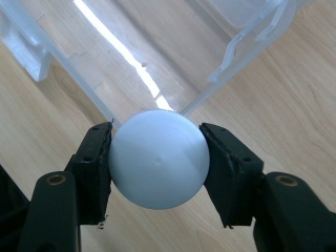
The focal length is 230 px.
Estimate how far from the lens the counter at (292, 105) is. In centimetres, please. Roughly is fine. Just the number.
28

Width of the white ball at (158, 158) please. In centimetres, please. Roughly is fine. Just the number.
4

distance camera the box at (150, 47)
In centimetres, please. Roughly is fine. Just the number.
29

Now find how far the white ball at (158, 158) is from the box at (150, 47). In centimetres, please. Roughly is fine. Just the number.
24

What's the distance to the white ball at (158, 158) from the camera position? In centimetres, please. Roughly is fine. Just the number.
8

